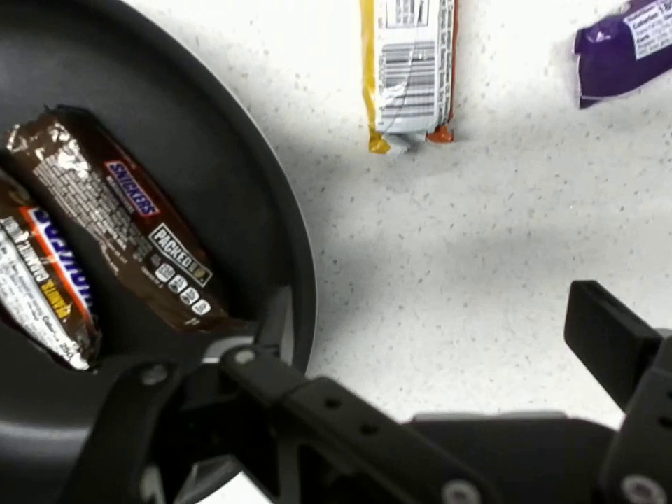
If the purple packet located at (647, 37) had to go to where the brown wrapper located at (96, 183) is, what would the move be in the camera's left/right, up/down and forward/back directions? (Unit: mm) Answer: 244 millimetres to the left / 63 millimetres down / 5 millimetres forward
Is the brown wrapper less wide than 50 millimetres? Reply YES or NO. Answer: YES
